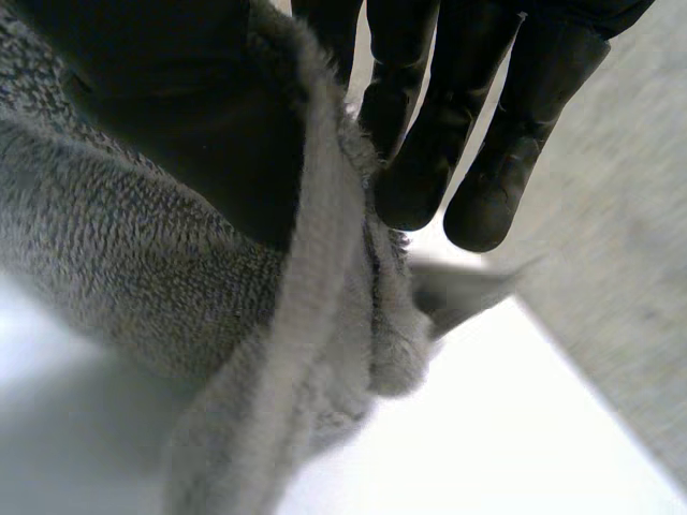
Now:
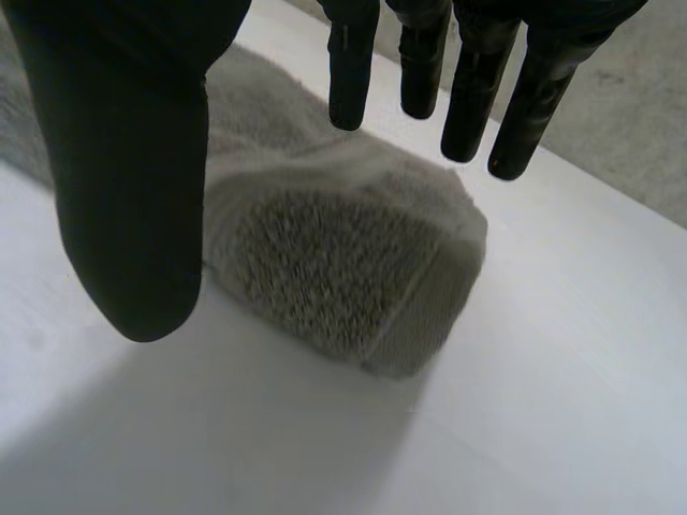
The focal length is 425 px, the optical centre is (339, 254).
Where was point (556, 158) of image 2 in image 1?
[576, 375]
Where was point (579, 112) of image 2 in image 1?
[613, 337]
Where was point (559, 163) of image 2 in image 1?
[577, 383]
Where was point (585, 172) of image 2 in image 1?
[602, 400]
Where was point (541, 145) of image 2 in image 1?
[564, 353]
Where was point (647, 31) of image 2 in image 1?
out of view
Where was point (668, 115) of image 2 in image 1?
out of view
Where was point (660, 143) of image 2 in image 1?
out of view
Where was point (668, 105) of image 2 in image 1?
out of view
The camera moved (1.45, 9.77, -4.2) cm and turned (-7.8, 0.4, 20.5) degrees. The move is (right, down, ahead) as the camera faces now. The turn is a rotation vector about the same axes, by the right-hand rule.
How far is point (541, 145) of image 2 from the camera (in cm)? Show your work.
Same point in image 1: (564, 353)
Lens distortion: small
With the camera's turn undone = (564, 353) rotated by (7.8, -0.4, -20.5) degrees = (568, 212)
Parallax in y = 212 - 145 = 67 px
Pixels from centre = 212 - 254 = -42 px
Depth = (focal length * move down - pixels from centre * move ahead) / parallax = (425 * 9.77 - (-42) * (-4.2)) / 67 = (4152.25 - 176.4) / 67 = 3975.85 / 67 = 59.3 cm
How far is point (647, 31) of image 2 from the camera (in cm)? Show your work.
Same point in image 1: out of view, so can't triangulate
Depth: about 48.8 cm
